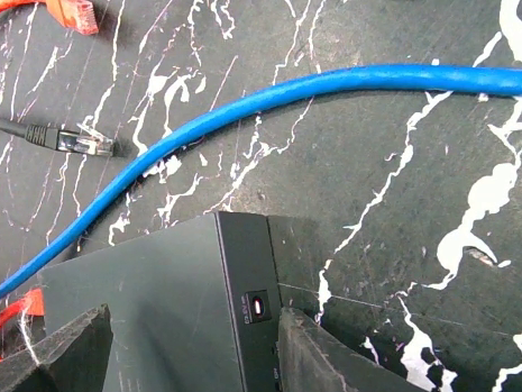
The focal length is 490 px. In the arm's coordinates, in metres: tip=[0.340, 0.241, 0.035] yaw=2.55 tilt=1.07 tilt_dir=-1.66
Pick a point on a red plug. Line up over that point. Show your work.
Red plug: at (69, 8)
Going straight down, the gripper lands at: (191, 318)
Error right in the image ≈ -0.078 m
Error up in the image ≈ 0.126 m
Image right, in the arm's axes = (cos(yaw), sin(yaw)) = (cos(2.55), sin(2.55)) = (-0.830, 0.558)
Image up, in the arm's axes = (-sin(yaw), cos(yaw)) = (-0.558, -0.830)
Move = error right × image right + error up × image up = -0.078 × (-0.830, 0.558) + 0.126 × (-0.558, -0.830) = (-0.006, -0.148) m
Target = tip + move = (0.340, 0.241) + (-0.006, -0.148) = (0.334, 0.093) m
Length of the move = √((-0.006)² + (-0.148)²) = 0.148 m
Lined up before the move (within 0.02 m)? 0.148 ≥ 0.02, so no
